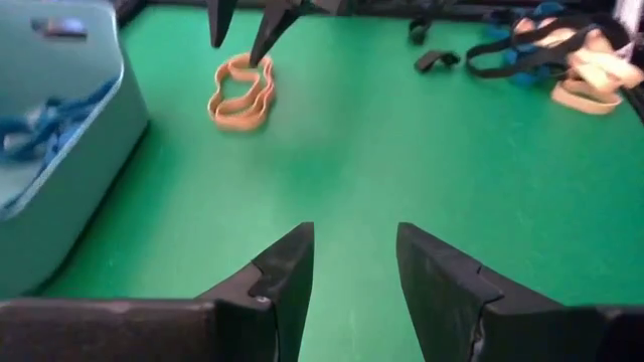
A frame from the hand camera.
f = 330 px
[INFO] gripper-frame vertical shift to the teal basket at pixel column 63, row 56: Up: 6.6 centimeters.
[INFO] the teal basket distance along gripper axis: 27.7 centimeters.
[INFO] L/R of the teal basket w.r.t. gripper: Left.
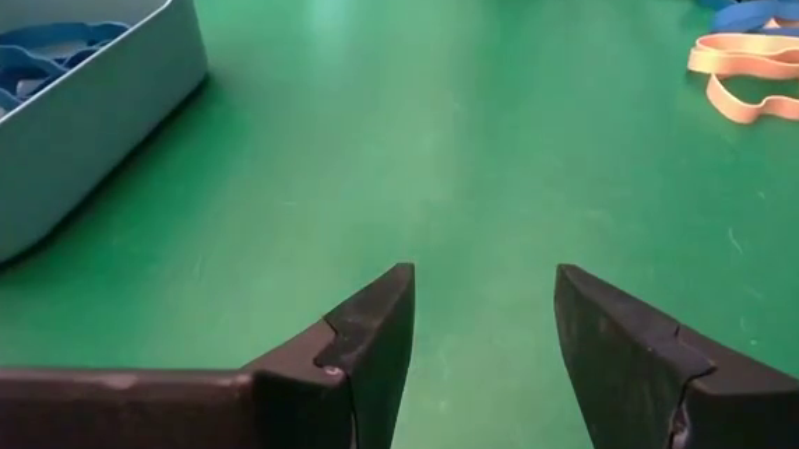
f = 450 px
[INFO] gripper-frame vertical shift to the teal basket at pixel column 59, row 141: Up: 0.6 centimeters.
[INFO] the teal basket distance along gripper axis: 15.6 centimeters.
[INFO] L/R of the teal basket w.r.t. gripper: Left.
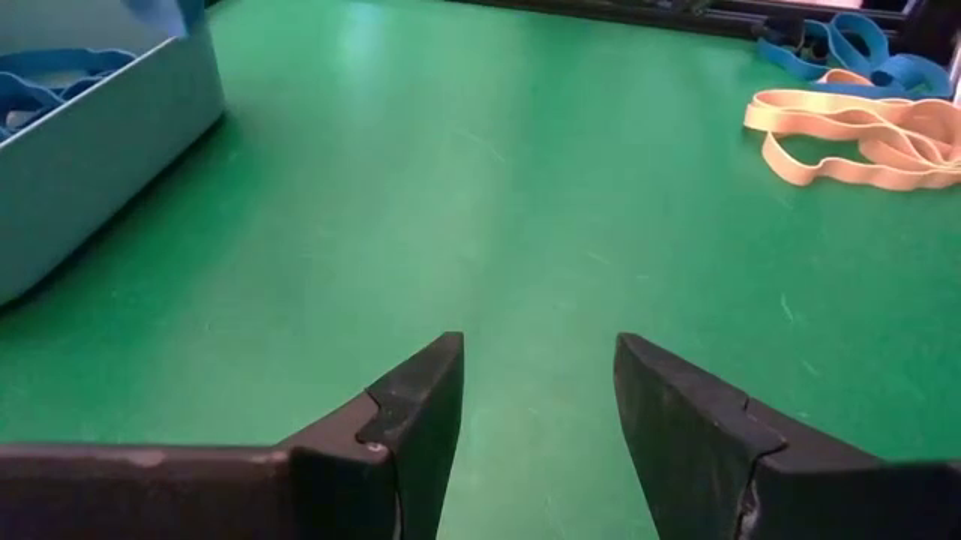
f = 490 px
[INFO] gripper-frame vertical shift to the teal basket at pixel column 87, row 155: Up: 2.8 centimeters.
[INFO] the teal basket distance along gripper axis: 17.0 centimeters.
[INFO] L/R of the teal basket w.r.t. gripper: Left.
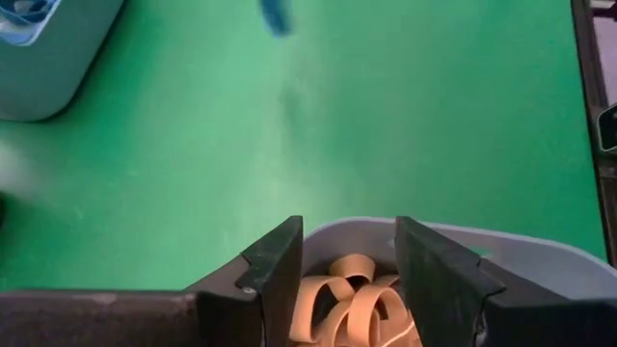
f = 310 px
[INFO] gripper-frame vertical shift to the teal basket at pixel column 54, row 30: Up: 8.8 centimeters.
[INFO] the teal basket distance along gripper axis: 24.7 centimeters.
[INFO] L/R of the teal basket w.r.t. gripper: Left.
